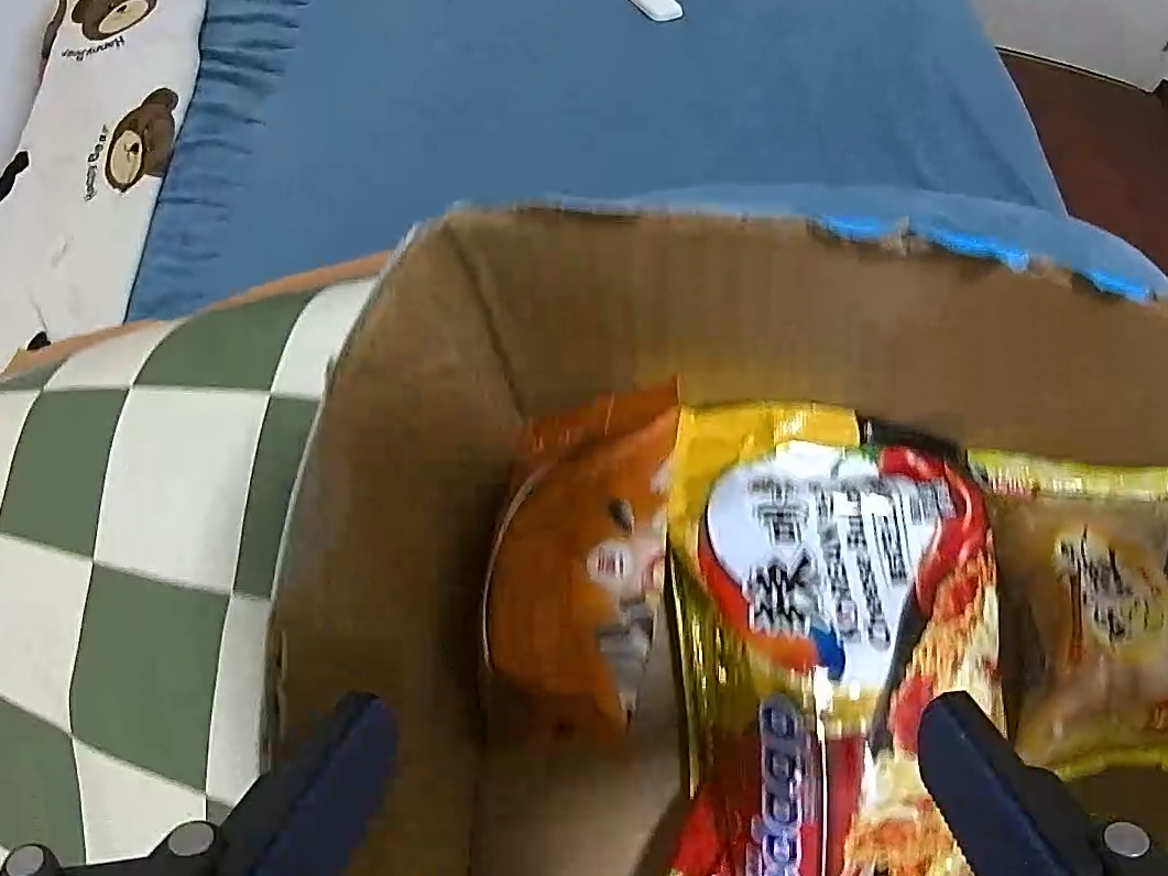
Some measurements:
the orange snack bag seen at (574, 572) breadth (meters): 0.04
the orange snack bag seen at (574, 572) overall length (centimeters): 8
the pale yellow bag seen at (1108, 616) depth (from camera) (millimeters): 155
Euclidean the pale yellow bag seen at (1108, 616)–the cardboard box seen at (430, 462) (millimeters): 178
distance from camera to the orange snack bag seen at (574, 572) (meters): 0.15
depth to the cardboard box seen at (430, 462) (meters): 0.14
